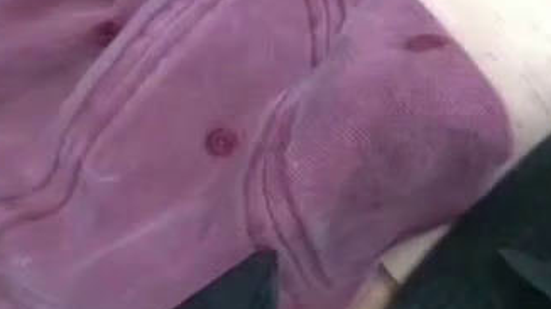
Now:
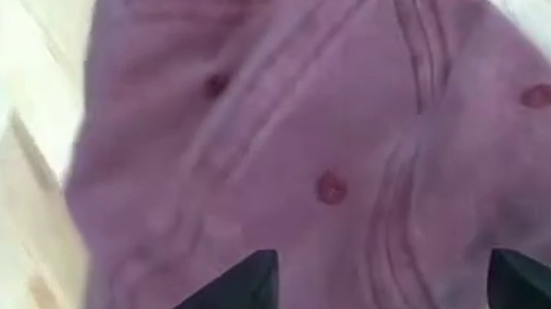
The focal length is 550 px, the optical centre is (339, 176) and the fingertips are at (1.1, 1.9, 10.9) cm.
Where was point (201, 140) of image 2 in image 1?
[86, 85]
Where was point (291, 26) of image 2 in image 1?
out of view
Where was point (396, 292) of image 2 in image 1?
[272, 230]
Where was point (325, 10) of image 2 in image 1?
out of view
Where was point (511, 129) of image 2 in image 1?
[394, 69]
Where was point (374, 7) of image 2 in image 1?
out of view
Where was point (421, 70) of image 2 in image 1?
[318, 26]
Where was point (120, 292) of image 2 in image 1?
out of view
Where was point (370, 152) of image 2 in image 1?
[262, 105]
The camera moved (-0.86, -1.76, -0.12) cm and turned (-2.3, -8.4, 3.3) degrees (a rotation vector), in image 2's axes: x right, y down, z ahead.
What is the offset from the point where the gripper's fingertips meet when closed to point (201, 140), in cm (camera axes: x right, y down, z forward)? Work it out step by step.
Match in image 1: (86, 85)
Lens distortion: small
Without the rotation = (86, 85) rotated by (2.3, 8.4, -3.3) degrees = (172, 80)
Disparity in y = 80 - 140 = -60 px
Pixels from centre = 80 - 176 = -96 px
Depth = (focal length * move down - pixels from centre * move ahead) / disparity = (550 * (-1.76) - (-96) * (-0.12)) / (-60) = (-968 - 11.52) / (-60) = -979.52 / (-60) = 16.3 cm
Right of the camera = (x - centre x) * depth / focal length = (201 - 339) * 16.3 / 550 = -4.1 cm
Down from the camera = (y - centre y) * depth / focal length = (140 - 176) * 16.3 / 550 = -1.1 cm
From the fingertips = (right, down, depth) - fingertips = (-4.1, -1.1, 16.3) - (1.1, 1.9, 10.9) = (-5.2, -3.0, 5.4) cm
If I closed now, would that point be between the fingertips? no
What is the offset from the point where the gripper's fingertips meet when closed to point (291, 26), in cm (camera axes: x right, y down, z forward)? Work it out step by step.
Match in image 1: out of view, so can't triangulate
Estimated depth ≈ 15.3 cm
Right of the camera = (x - centre x) * depth / focal length = (291 - 339) * 15.3 / 550 = -1.3 cm
Down from the camera = (y - centre y) * depth / focal length = (26 - 176) * 15.3 / 550 = -4.2 cm
From the fingertips = (right, down, depth) - fingertips = (-1.3, -4.2, 15.3) - (1.1, 1.9, 10.9) = (-2.4, -6.1, 4.4) cm
If I closed now, would that point be between the fingertips? no
